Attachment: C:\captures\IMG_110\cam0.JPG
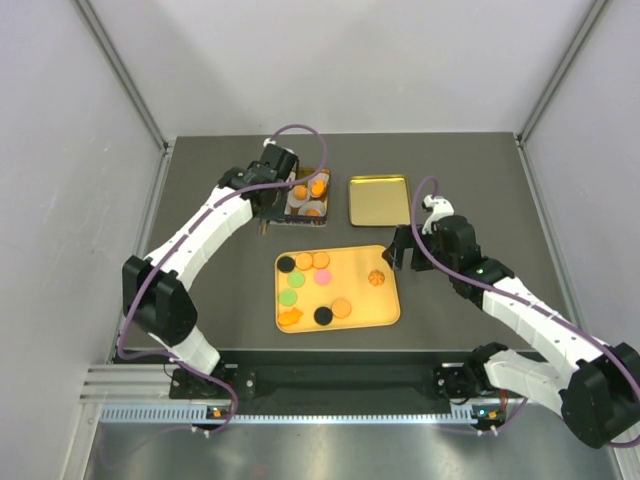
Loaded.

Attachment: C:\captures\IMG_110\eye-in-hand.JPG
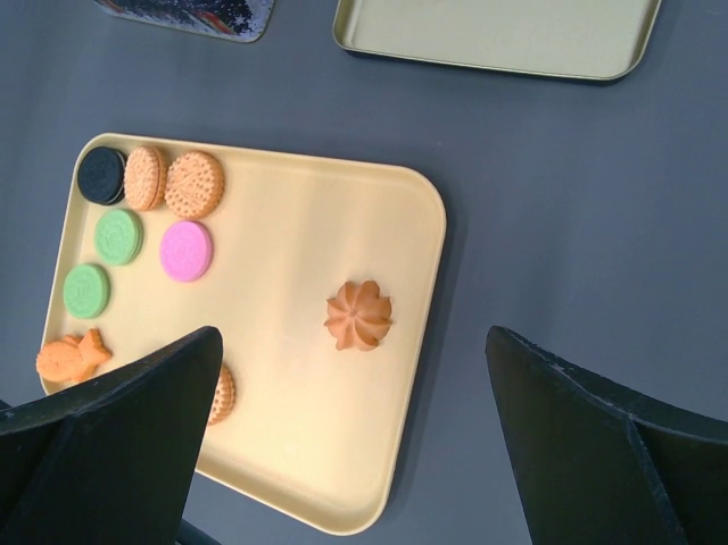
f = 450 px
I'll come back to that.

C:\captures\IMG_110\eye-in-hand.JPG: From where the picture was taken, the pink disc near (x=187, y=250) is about 0.32 metres away.
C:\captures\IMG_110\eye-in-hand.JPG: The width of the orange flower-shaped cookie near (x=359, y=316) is 0.04 metres.
